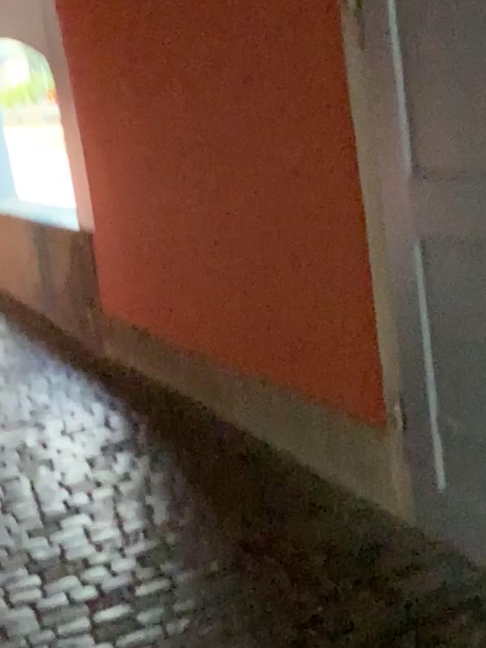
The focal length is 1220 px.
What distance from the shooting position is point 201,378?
4.98 metres

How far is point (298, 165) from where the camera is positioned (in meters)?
3.79

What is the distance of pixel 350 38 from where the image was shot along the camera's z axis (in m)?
3.27

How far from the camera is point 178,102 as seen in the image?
463 cm

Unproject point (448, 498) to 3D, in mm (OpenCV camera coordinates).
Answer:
(553, 470, 3248)

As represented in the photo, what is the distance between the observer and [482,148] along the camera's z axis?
282 cm

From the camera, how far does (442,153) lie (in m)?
2.98

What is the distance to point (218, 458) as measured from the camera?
4.36 meters

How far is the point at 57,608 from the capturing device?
333 cm

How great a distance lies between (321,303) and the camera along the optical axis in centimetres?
381
